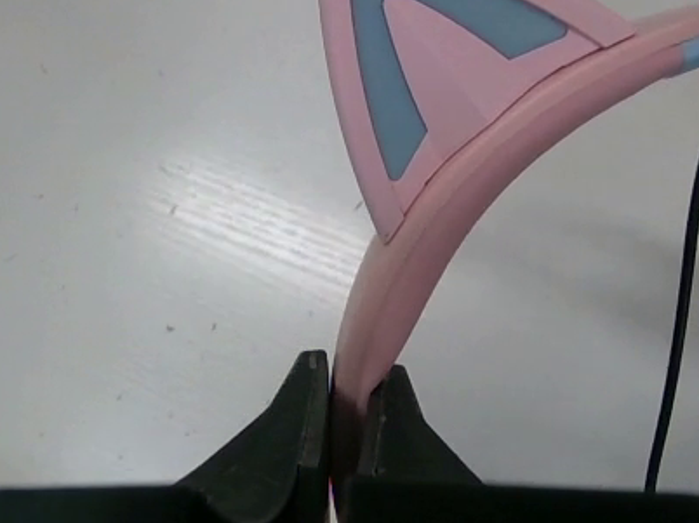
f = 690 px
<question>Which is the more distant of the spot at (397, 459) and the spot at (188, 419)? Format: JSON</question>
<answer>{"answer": "spot at (188, 419)"}</answer>
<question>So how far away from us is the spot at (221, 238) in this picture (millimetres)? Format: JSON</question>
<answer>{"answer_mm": 403}</answer>
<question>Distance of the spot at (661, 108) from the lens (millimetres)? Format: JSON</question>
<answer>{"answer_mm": 389}</answer>
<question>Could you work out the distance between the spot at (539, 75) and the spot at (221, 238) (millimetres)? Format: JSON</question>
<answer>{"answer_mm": 311}</answer>
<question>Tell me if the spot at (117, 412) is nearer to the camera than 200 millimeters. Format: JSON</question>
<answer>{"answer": false}</answer>
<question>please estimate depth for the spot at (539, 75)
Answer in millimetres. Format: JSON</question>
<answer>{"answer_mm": 110}</answer>
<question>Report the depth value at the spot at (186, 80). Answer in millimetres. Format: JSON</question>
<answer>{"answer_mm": 411}</answer>
